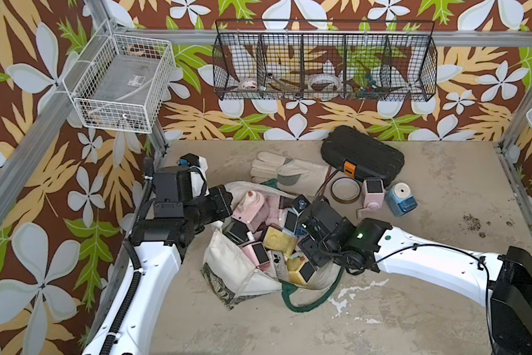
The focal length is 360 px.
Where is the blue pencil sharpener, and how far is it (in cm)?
(401, 200), 100.7 cm
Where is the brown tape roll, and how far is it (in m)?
(345, 189), 1.092 m
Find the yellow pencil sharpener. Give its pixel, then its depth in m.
(273, 238), 0.876 m
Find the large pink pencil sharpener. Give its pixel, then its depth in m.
(250, 209), 0.845 m
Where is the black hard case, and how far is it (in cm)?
(381, 163), 109.5 cm
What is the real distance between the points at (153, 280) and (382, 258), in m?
0.335
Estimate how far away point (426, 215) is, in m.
1.054
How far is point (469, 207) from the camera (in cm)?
108.5
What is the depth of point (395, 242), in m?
0.569
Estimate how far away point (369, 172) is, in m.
1.077
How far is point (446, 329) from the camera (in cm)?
85.9
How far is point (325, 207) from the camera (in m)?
0.642
